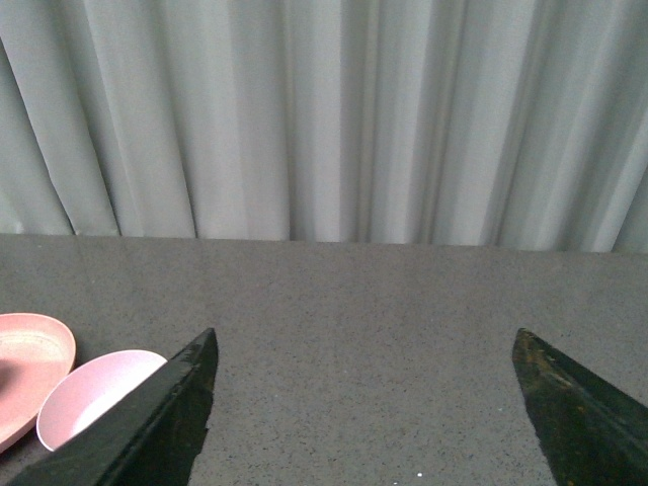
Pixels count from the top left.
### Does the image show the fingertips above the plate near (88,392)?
Yep

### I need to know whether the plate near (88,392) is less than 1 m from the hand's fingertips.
Yep

